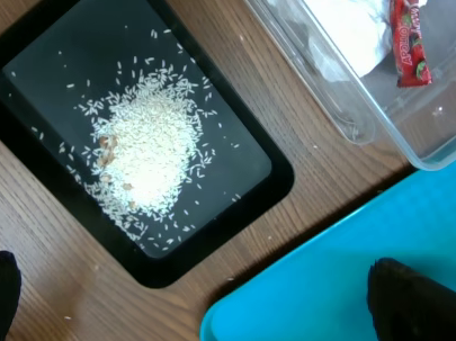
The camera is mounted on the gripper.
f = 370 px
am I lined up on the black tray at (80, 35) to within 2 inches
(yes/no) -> No
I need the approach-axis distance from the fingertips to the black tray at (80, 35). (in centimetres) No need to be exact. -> 28 centimetres
